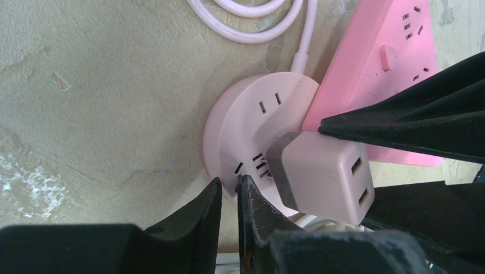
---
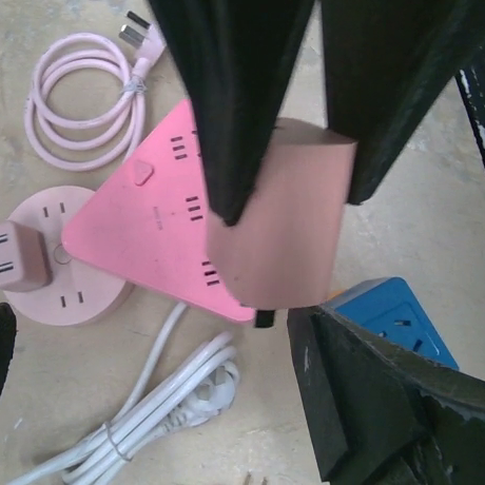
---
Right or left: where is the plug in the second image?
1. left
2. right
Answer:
1
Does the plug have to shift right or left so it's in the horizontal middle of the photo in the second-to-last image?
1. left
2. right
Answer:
1
